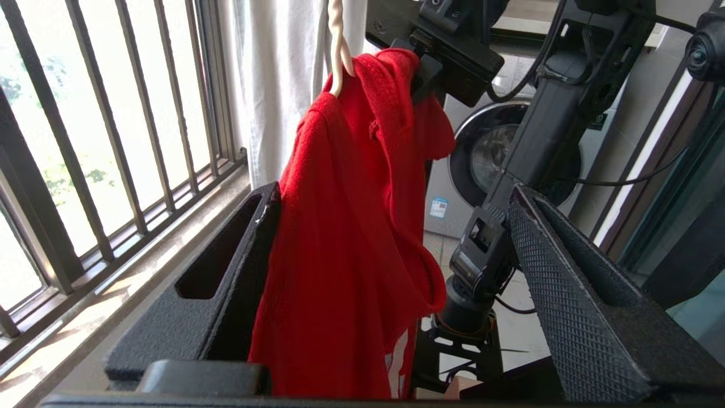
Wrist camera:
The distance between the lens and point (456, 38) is thirty-one centimetres.
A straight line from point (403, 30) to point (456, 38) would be five centimetres long.
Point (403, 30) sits thirty-two centimetres from the camera.
